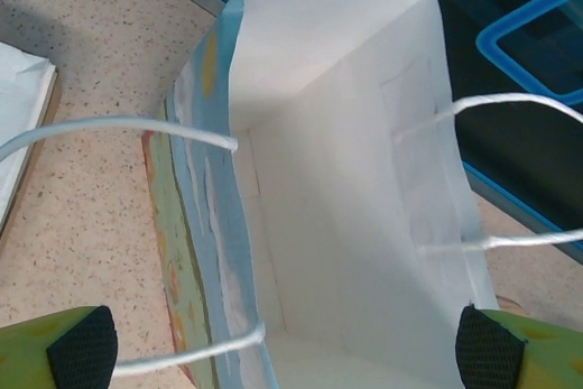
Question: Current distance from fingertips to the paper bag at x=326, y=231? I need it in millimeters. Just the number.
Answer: 252

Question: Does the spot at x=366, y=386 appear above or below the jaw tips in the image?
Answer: below

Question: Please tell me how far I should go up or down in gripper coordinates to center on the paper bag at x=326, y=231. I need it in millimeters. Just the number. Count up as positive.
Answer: -126

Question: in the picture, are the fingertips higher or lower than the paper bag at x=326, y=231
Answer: lower

